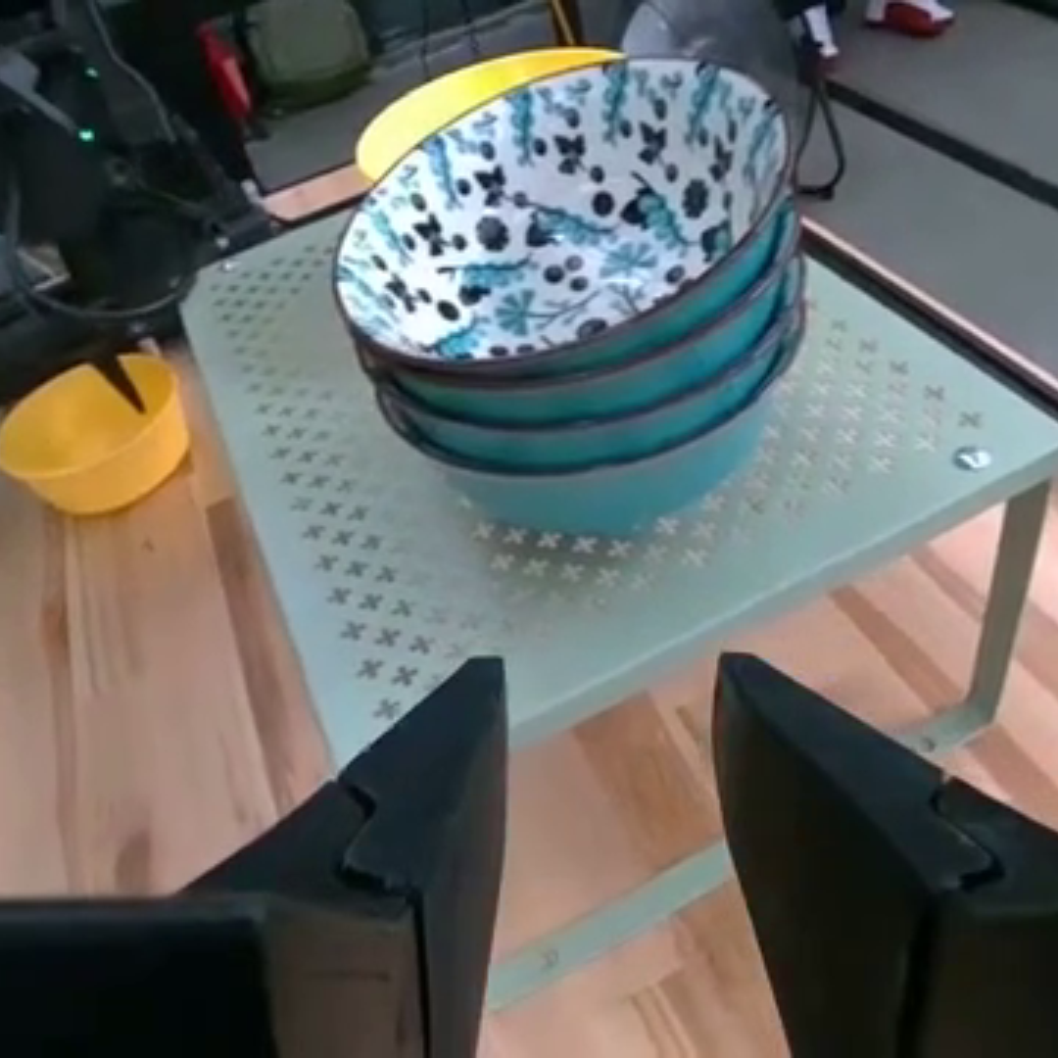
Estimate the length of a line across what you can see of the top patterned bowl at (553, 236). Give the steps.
Physical size ~ 11.6 cm
Opposite edges: (338, 300), (789, 150)
Size in the image = sqrt((789 - 338)**2 + (300 - 150)**2) = 475 px
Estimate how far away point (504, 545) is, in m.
0.292
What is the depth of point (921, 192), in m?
2.334
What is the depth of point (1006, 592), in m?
0.330
